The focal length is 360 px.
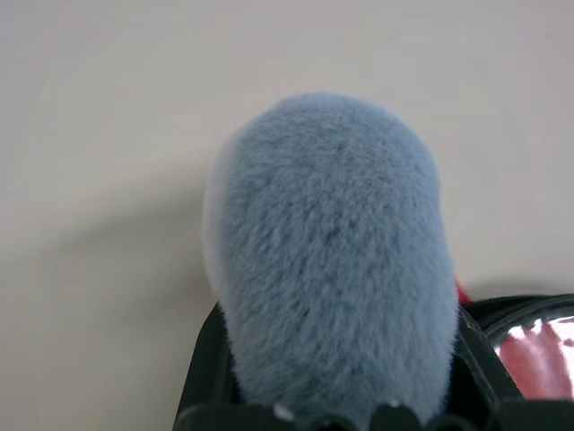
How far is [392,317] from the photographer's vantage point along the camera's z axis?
2.27 inches

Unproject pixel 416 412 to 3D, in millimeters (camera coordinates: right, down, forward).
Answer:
(21, 32, 57)

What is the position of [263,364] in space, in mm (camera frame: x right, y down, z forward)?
(-4, 25, 60)

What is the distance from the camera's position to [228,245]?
0.205 ft

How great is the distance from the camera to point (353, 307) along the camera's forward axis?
0.185 ft

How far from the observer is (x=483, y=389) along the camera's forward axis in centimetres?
6.1

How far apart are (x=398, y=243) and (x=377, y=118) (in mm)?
26

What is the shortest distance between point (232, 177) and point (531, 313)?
149mm

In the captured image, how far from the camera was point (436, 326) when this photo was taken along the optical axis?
6.1cm

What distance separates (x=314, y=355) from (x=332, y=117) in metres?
0.043

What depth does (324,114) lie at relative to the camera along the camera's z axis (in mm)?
69

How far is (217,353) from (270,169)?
0.035 m

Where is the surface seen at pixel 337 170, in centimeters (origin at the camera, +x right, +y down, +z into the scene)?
(0.9, -0.8, 6.3)

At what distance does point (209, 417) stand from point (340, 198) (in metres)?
0.040

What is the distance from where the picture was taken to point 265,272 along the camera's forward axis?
0.059 metres

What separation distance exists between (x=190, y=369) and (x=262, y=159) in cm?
4.0

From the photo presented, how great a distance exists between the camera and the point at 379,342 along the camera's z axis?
2.22 inches

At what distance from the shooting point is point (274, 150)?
0.065 meters
